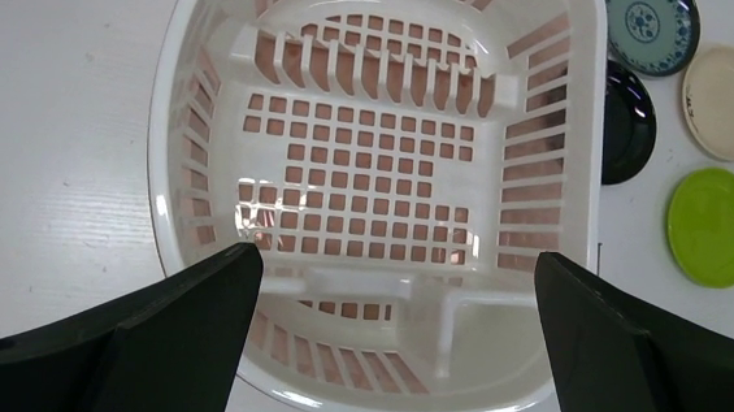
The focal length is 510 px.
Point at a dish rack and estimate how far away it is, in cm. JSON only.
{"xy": [377, 111], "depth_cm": 51.7}
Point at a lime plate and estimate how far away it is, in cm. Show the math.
Position in the image: (715, 217)
Edges: (714, 168), (714, 287)
Apparent size = 287 - 168 = 119 px
True size ≈ 15.1 cm
Depth = focal length × true size / apparent size = 510 × 15.1 / 119 = 64.7 cm
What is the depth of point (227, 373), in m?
0.13
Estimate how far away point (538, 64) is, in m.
0.49
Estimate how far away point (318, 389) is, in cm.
34.0
